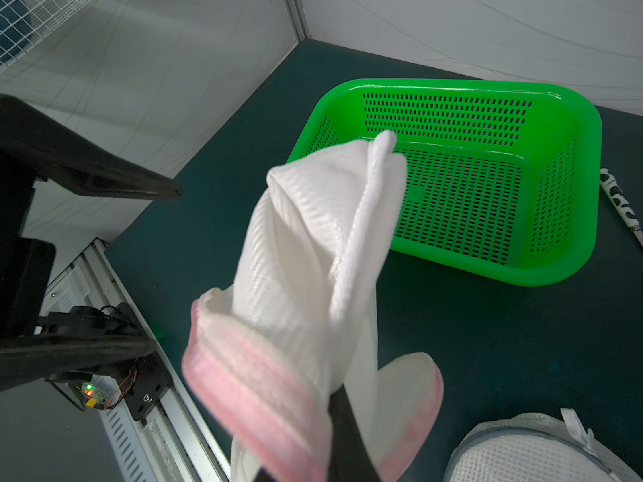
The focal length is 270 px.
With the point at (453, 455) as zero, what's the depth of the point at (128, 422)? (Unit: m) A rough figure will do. Close to 0.12 metres.
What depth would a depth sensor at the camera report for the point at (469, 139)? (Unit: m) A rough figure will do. Depth: 0.45 metres.
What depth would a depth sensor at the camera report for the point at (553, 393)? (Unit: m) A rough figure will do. Estimated at 0.31 metres.
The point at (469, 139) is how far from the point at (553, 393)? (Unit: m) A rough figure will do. They're about 0.35 metres apart.
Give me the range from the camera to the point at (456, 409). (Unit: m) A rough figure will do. Its depth is about 0.33 metres.
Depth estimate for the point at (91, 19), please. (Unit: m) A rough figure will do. I'd estimate 0.44 metres.
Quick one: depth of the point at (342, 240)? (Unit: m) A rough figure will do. The depth is 0.10 metres.
